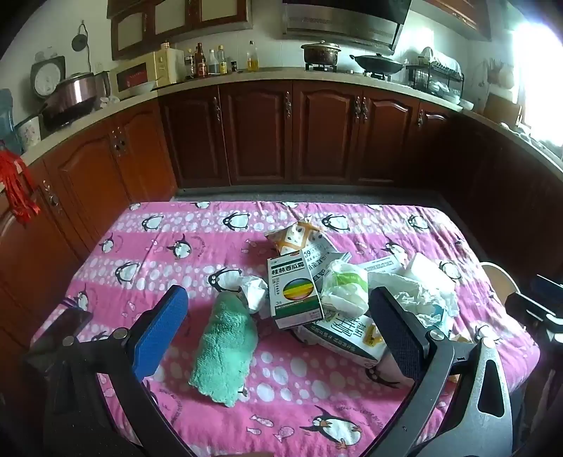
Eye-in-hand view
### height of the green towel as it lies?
The green towel rises 48 millimeters from the tabletop.

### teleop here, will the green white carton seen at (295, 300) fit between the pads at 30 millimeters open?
no

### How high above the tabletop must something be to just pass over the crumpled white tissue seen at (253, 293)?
The top of the crumpled white tissue seen at (253, 293) is 62 millimeters above the tabletop.

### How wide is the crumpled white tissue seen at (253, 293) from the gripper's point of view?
The crumpled white tissue seen at (253, 293) measures 32 millimeters across.

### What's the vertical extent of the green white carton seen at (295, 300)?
As it sits, the green white carton seen at (295, 300) is 70 millimeters tall.

